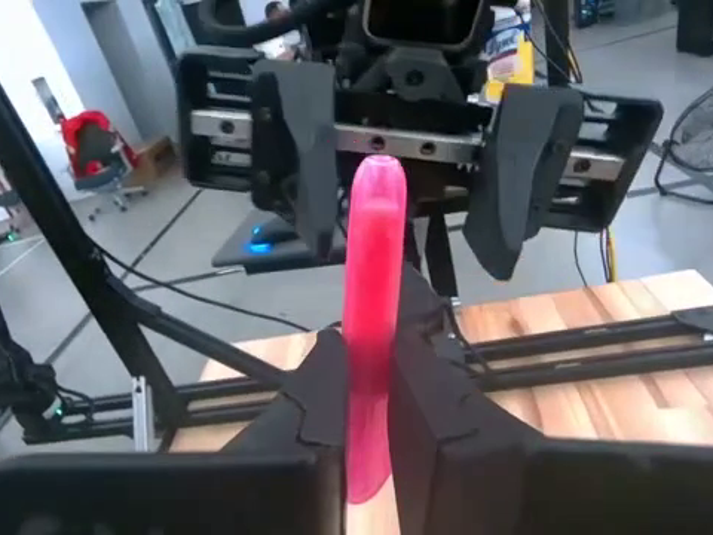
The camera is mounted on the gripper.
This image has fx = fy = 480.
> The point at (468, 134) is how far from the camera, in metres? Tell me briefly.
About 0.20 m from the camera.
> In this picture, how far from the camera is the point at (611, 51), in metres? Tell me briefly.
5.05 m or so.
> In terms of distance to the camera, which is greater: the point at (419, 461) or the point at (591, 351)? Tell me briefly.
The point at (591, 351).
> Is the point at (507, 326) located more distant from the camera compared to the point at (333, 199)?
yes
